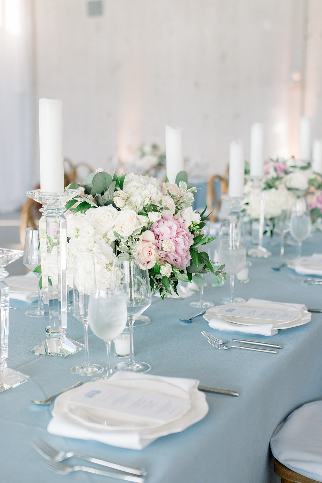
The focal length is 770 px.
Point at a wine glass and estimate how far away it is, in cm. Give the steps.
Pixel: (82, 305)
Edge pixels: (82, 253), (86, 375)
Apparent size = √((86 − 82)² + (375 − 253)²) = 122 px
Physical size ≈ 23.5 cm
Distance from the camera = focal length × physical size / apparent size = 770 × 23.5 / 122 = 148.3 cm
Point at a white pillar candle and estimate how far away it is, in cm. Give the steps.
Pixel: (51, 145)
Edge pixels: (49, 99), (52, 192)
Apparent size = √((52 − 49)² + (192 − 99)²) = 93 px
Physical size ≈ 19.5 cm
Distance from the camera = focal length × physical size / apparent size = 770 × 19.5 / 93 = 161.5 cm
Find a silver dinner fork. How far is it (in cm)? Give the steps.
Pixel: (65, 455)
Edge pixels: (31, 445), (146, 473)
Apparent size = √((146 − 31)² + (473 − 445)²) = 118 px
Physical size ≈ 18.4 cm
Distance from the camera = focal length × physical size / apparent size = 770 × 18.4 / 118 = 120.1 cm
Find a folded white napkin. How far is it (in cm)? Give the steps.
Pixel: (106, 435)
Edge pixels: (49, 432), (197, 386)
Apparent size = √((197 − 49)² + (432 − 386)²) = 155 px
Physical size ≈ 24.5 cm
Distance from the camera = focal length × physical size / apparent size = 770 × 24.5 / 155 = 121.7 cm
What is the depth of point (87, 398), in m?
1.31
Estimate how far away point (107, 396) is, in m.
1.31
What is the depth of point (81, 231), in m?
1.67
